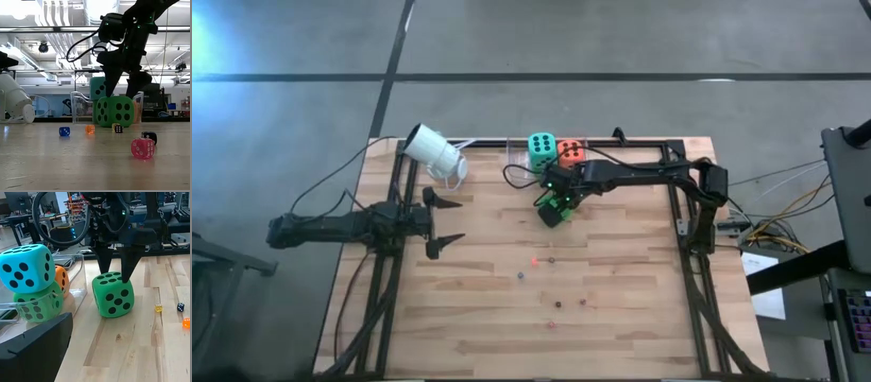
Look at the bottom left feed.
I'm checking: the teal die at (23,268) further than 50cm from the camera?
No

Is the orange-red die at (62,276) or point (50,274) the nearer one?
Point (50,274) is nearer the lens.

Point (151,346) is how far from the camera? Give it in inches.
Somewhere near 11.1in.

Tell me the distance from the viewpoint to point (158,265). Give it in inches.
Its depth is about 23.4in.

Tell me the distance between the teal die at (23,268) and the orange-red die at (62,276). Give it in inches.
Just about 6.1in.

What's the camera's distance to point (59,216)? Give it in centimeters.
Approximately 468.3cm.

